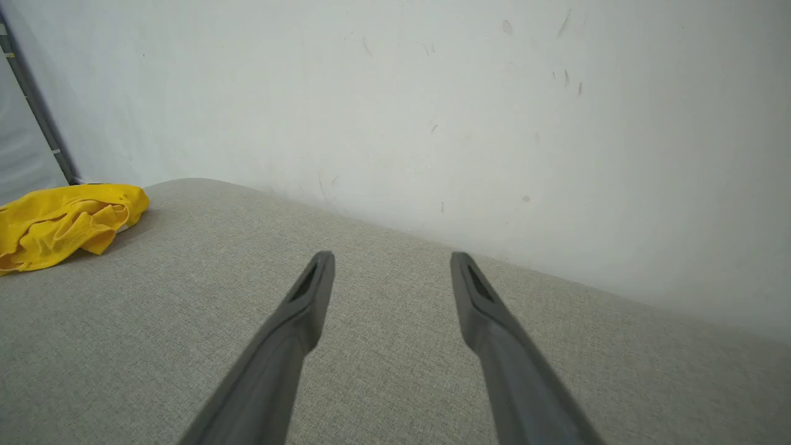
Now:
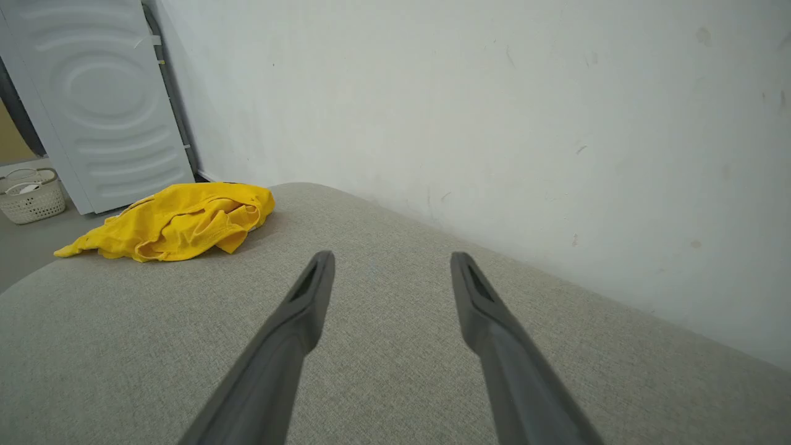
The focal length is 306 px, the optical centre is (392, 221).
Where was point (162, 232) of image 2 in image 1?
[20, 242]
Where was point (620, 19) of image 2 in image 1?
[445, 14]
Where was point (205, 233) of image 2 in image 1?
[67, 237]
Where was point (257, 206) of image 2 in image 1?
[126, 205]
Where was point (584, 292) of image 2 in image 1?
[440, 246]
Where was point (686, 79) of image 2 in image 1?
[498, 64]
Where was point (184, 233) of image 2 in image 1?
[44, 239]
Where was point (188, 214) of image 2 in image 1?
[48, 220]
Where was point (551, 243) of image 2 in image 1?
[424, 211]
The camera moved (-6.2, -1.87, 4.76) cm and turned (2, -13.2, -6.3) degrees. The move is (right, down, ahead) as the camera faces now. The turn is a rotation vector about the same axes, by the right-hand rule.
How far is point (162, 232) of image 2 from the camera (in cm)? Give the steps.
Same point in image 1: (20, 242)
Lens distortion: too large to triangulate
Depth ≈ 37.4 cm
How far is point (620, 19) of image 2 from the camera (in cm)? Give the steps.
Same point in image 1: (445, 14)
Lens distortion: too large to triangulate
Depth ≈ 31.0 cm
